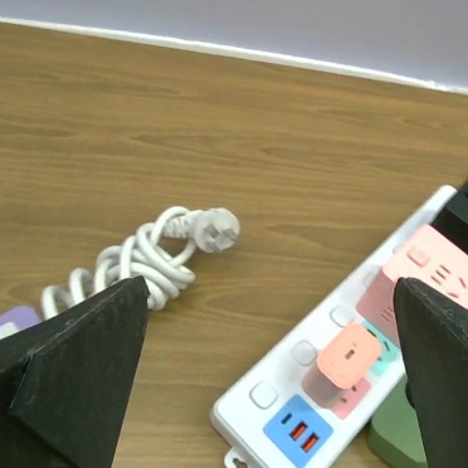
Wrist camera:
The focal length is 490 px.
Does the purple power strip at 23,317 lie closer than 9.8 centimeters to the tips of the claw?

nope

